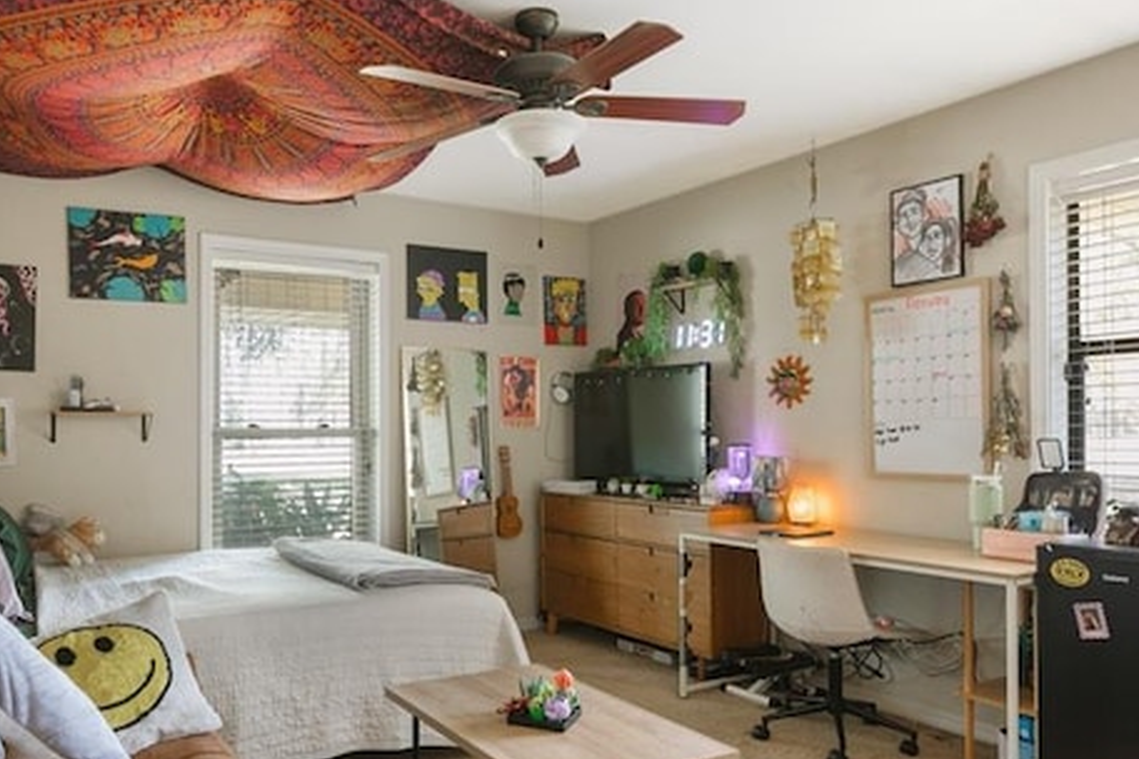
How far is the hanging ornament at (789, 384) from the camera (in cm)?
421.1
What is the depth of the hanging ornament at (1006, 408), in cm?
332.0
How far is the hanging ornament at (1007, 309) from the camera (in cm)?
332.6
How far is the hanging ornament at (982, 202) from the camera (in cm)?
338.1
